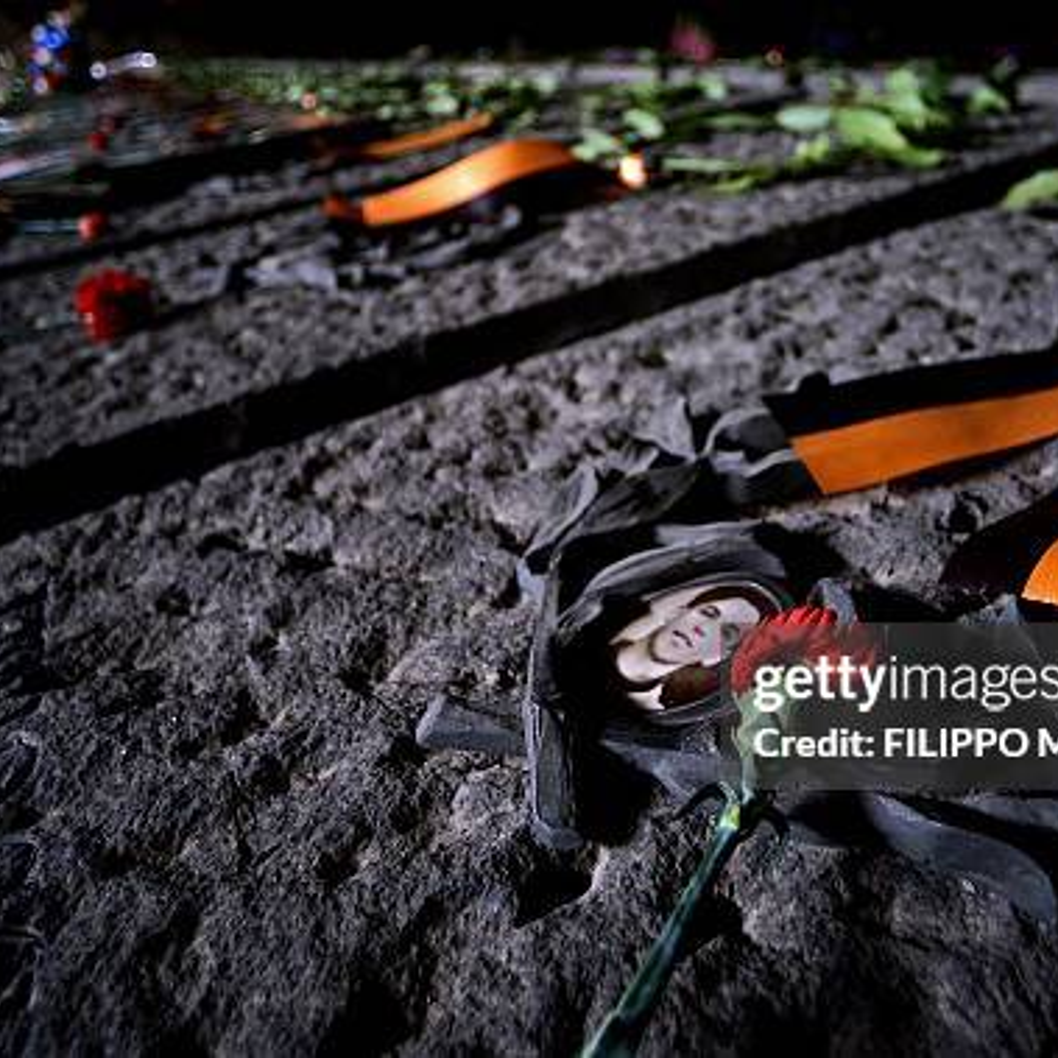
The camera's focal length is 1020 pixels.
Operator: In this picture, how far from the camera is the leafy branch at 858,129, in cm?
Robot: Close to 125 centimetres.
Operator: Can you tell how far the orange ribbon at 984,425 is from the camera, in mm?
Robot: Maybe 584 millimetres.
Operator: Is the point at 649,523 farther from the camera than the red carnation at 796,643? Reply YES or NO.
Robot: YES
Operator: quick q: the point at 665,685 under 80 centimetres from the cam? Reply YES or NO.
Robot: YES
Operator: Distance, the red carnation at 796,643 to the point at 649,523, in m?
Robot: It's about 0.15 metres.
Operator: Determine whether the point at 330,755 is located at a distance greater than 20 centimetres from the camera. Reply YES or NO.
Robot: YES
